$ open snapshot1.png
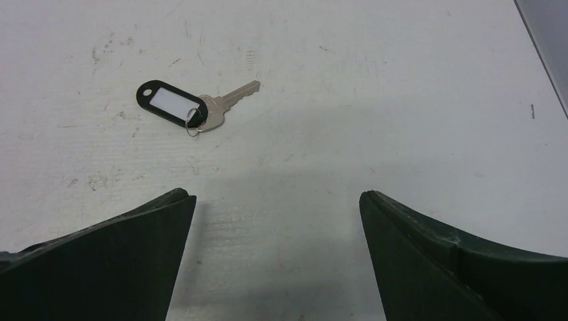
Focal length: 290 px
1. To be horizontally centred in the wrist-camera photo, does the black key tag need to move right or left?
right
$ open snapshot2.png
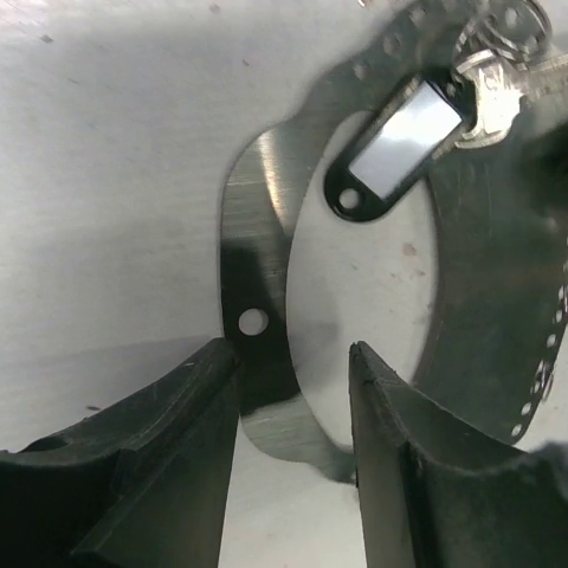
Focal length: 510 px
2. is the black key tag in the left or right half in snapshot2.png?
right
